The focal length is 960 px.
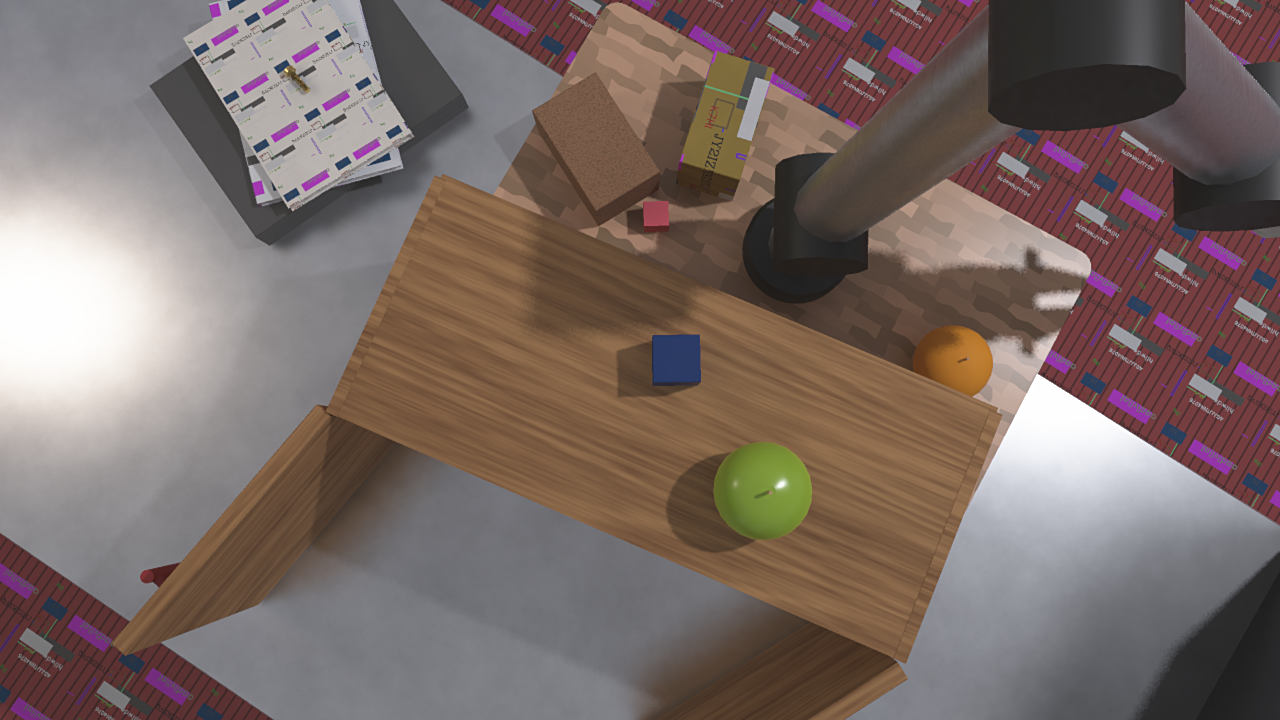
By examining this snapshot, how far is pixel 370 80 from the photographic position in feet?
3.11

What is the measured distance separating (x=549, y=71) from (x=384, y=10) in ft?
0.58

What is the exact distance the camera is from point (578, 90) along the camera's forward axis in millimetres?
944

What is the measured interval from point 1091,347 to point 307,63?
4.242ft

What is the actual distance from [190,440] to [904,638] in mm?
713

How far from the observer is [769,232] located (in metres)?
0.96

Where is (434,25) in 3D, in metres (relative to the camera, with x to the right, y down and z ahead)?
(-0.218, -0.355, 1.018)

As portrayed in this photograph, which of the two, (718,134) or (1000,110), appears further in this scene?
(718,134)

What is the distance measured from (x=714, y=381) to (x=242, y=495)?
0.36 metres

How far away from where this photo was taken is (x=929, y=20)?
1660mm

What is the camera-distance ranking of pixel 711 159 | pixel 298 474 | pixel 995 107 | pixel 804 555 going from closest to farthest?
pixel 995 107 < pixel 804 555 < pixel 298 474 < pixel 711 159

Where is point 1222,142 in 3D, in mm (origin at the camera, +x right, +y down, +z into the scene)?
(335, -125, 552)

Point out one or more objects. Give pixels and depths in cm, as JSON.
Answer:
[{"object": "box", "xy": [597, 149], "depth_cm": 93.8}]

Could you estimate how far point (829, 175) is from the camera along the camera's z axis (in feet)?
2.38

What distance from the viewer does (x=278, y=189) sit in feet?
3.07

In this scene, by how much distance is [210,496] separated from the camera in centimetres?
96.6

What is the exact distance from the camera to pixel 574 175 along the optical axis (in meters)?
0.94
